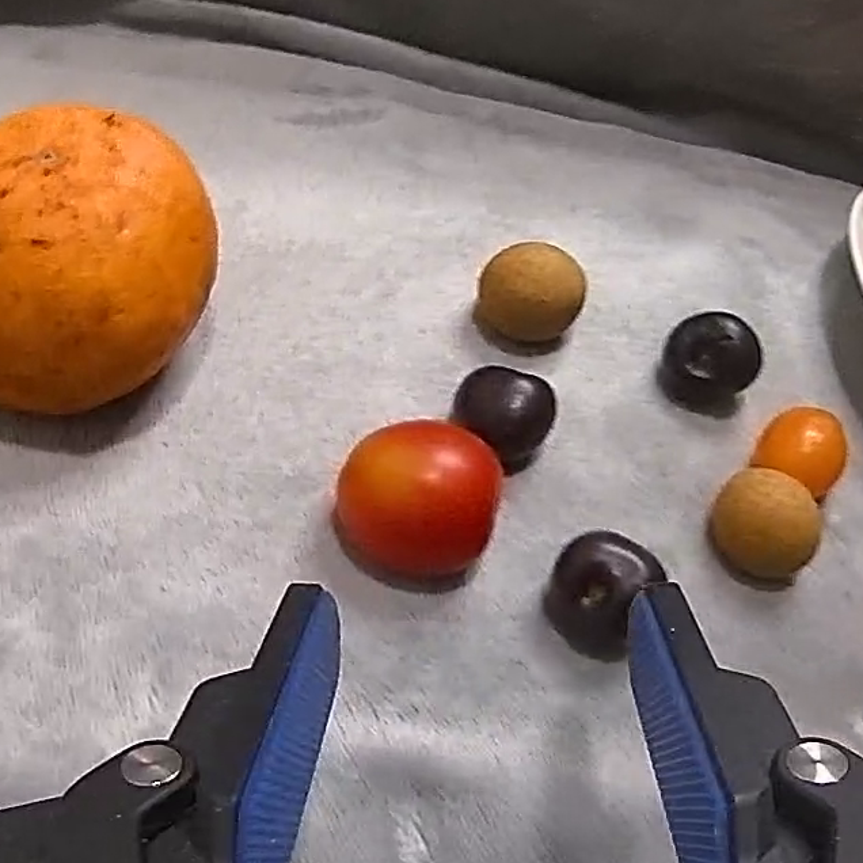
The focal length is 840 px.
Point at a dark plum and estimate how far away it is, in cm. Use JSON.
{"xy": [600, 589], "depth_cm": 16.3}
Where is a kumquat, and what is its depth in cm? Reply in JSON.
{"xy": [801, 447], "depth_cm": 20.1}
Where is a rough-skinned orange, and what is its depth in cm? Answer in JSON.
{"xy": [61, 257], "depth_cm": 14.5}
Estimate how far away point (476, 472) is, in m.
0.164
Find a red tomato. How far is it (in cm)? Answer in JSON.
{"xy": [421, 497], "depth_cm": 15.9}
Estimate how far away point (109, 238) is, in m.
0.150
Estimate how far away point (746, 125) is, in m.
0.328
